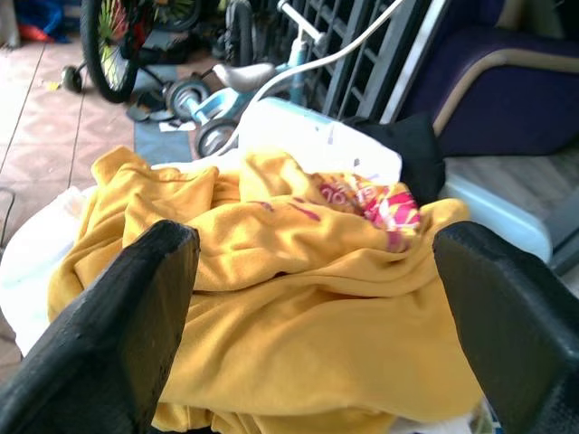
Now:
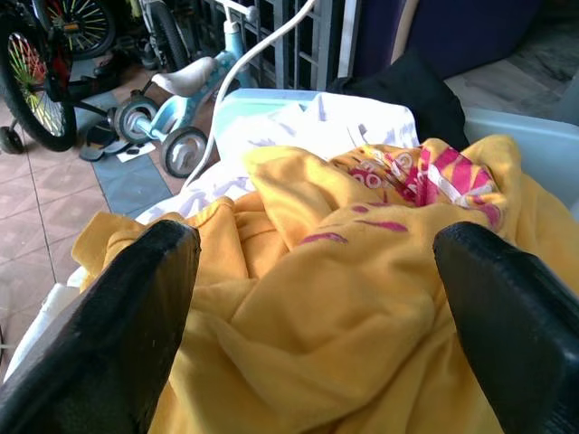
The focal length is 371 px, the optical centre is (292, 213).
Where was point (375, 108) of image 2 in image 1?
[374, 147]
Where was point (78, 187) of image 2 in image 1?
[115, 139]
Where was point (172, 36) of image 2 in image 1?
[245, 36]
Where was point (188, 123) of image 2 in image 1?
[232, 116]
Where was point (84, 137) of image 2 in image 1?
[137, 98]
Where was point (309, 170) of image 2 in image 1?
[284, 169]
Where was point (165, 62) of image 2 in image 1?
[231, 56]
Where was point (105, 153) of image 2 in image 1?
[149, 118]
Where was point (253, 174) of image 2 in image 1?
[243, 157]
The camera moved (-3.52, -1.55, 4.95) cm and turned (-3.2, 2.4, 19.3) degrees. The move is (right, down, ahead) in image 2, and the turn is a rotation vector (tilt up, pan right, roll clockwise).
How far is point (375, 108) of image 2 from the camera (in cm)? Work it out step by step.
Same point in image 1: (374, 147)
Lens distortion: small
Without the rotation = (374, 147) rotated by (3.2, -2.4, -19.3) degrees = (329, 105)
Shift in x = 329 - 375 = -46 px
Pixels from centre = 329 - 292 = 37 px
Depth = (focal length * move right - pixels from centre * move ahead) / shift = (371 * (-3.52) - 37 * 4.95) / (-46) = (-1305.92 - 183.15) / (-46) = -1489.07 / (-46) = 32.4 cm
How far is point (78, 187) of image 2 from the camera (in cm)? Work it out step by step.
Same point in image 1: (115, 139)
Lens distortion: small
Without the rotation = (115, 139) rotated by (3.2, -2.4, -19.3) degrees = (76, 183)
Shift in y = 183 - 187 = -4 px, too small to triangulate
Depth by eye: about 118.5 cm
